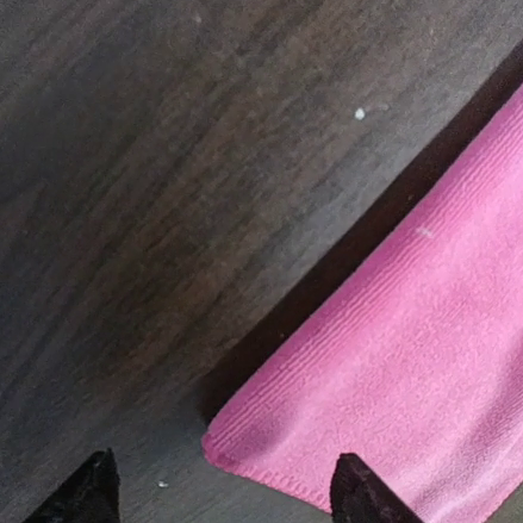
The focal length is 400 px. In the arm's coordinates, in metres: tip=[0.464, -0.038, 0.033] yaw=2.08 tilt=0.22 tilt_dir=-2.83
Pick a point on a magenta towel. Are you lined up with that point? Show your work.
Magenta towel: at (441, 368)
Going straight down, the gripper lands at: (221, 438)
Gap right in the picture ≈ 0.071 m
Gap up in the picture ≈ 0.016 m
Picture right, in the arm's axes = (cos(yaw), sin(yaw)) = (cos(2.08), sin(2.08)) = (-0.487, 0.873)
Picture up, in the arm's axes = (-sin(yaw), cos(yaw)) = (-0.873, -0.487)
Move = gap right × picture right + gap up × picture up = 0.071 × (-0.487, 0.873) + 0.016 × (-0.873, -0.487) = (-0.049, 0.054) m
Target = tip + move = (0.464, -0.038) + (-0.049, 0.054) = (0.415, 0.016) m
Length of the move = √((-0.049)² + 0.054²) = 0.073 m
Lined up (within 0.02 m)? 0.073 ≥ 0.02, so no
